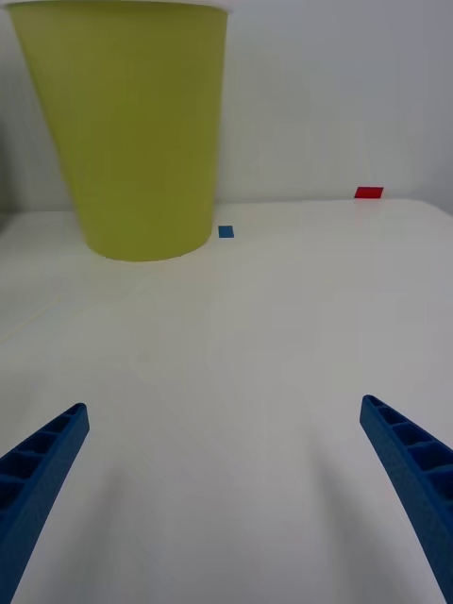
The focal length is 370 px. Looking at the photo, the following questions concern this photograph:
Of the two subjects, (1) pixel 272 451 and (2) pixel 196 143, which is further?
(2) pixel 196 143

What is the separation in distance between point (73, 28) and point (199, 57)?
0.10 metres

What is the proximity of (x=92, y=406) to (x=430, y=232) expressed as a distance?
46.1 cm

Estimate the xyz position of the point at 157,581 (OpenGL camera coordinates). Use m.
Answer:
(-0.031, -0.127, -0.167)

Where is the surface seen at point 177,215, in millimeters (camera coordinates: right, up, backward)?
(-50, 92, -392)

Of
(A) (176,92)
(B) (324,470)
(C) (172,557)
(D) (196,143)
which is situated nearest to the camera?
(C) (172,557)

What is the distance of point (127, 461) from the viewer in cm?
21.5

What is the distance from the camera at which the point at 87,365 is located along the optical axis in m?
0.28

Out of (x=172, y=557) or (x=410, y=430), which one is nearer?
(x=410, y=430)

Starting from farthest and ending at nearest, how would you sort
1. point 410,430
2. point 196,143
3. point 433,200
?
point 433,200
point 196,143
point 410,430

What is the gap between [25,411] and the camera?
0.24 m

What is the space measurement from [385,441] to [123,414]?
0.17 metres

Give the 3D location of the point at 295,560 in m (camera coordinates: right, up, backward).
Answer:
(0.034, -0.122, -0.174)

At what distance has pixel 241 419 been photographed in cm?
24.1

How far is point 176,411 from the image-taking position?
9.67 inches

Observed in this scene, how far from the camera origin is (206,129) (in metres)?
0.36

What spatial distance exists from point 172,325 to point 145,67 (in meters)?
0.21

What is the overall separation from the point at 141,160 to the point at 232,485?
11.18 inches

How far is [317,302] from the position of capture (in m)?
0.35

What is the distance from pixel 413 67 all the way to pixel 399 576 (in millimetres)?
570

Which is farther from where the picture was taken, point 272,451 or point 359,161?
point 359,161

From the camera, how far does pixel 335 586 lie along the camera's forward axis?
0.17 m

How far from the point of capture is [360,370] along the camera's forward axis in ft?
0.91
